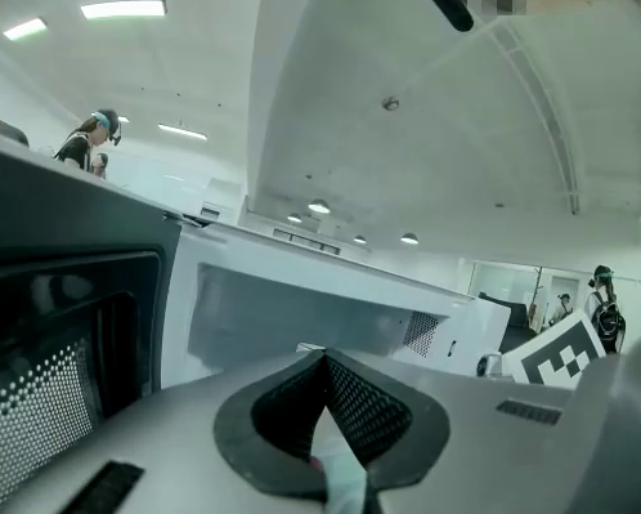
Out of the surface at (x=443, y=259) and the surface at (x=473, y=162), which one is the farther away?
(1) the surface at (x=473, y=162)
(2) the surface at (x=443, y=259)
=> 2
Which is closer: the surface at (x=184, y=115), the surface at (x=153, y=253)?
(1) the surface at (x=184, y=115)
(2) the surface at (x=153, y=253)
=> 2
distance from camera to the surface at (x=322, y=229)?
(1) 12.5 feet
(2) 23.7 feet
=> 2
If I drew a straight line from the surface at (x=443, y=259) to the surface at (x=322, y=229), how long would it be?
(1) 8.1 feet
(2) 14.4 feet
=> 2
